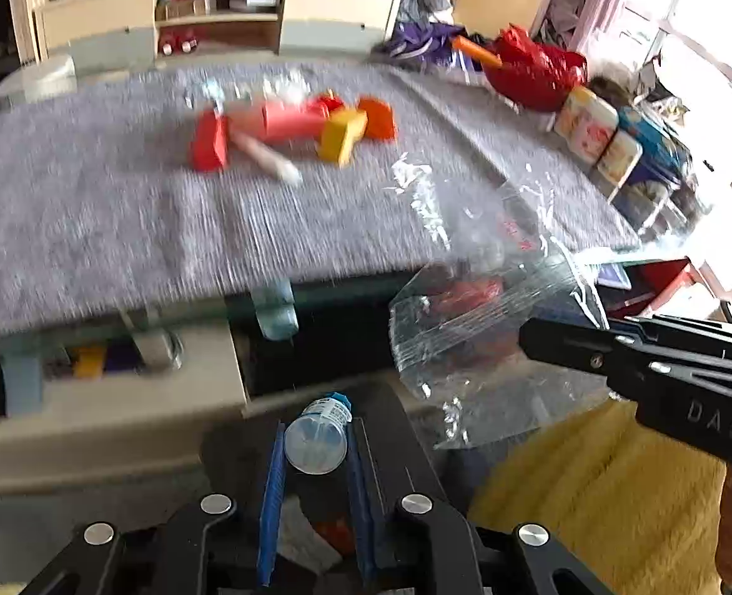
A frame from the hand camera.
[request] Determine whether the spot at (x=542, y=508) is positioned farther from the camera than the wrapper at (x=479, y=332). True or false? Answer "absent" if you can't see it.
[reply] True
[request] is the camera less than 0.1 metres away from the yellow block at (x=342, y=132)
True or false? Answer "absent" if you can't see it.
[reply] False
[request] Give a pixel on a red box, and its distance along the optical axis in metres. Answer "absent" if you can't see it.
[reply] (x=208, y=142), 0.261 metres
